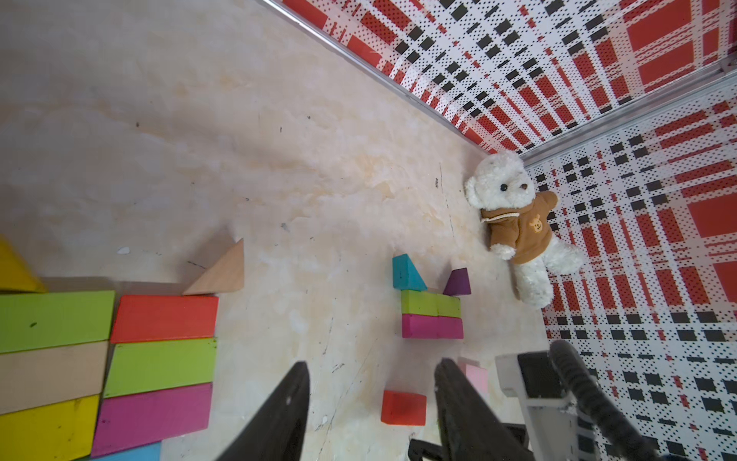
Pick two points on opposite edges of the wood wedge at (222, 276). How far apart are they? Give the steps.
Actual span ≈ 2.6 cm
Edge pixels: (212, 265), (235, 291)
Span in pixels = sqrt((235 - 212)^2 + (291 - 265)^2) = 35 px
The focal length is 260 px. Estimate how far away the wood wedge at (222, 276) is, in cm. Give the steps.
Distance from the camera = focal length * actual span / span in pixels = 260 * 2.6 / 35 = 19.3 cm
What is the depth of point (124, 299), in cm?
17.9
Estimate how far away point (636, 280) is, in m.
0.563
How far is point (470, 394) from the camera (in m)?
0.076
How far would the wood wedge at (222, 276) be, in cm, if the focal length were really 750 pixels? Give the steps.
Distance from the camera = focal length * actual span / span in pixels = 750 * 2.6 / 35 = 55.7 cm
